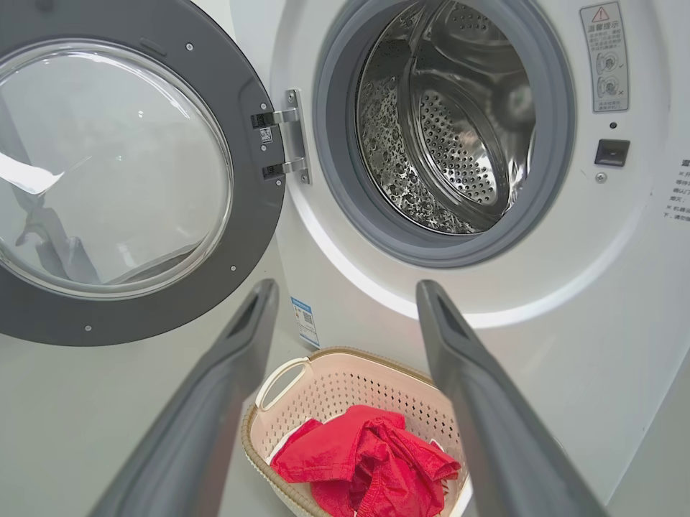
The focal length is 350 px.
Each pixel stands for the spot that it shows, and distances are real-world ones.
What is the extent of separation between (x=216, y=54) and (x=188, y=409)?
46.9 cm

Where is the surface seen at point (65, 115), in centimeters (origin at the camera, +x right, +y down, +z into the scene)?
(-28.2, -14.5, 34.6)

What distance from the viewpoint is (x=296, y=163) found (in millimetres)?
525

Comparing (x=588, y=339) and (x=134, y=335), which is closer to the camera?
(x=588, y=339)

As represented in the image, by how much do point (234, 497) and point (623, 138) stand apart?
0.621m

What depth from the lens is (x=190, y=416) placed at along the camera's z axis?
6.2 cm

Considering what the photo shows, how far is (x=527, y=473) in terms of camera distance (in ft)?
0.181

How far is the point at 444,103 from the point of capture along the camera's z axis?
687 millimetres

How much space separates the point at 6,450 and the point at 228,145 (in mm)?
710

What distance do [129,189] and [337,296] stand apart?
1.082ft

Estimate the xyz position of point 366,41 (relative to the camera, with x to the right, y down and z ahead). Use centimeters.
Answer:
(2.3, -24.2, 40.6)

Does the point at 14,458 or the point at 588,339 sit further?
the point at 14,458

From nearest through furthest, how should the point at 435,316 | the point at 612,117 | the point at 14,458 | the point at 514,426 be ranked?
1. the point at 514,426
2. the point at 435,316
3. the point at 612,117
4. the point at 14,458

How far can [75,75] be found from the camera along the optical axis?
343 millimetres

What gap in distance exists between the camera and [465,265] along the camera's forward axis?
0.420 metres

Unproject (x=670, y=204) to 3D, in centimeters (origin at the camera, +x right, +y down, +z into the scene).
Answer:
(24.1, -4.0, 26.2)

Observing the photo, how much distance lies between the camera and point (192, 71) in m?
0.412

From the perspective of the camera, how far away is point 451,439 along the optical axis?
472 mm

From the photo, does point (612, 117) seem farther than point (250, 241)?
No

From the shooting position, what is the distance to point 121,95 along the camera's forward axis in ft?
1.216

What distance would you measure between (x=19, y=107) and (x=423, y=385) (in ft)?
1.831

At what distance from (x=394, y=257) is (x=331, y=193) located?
136 mm

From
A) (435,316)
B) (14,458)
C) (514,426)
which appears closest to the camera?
(514,426)
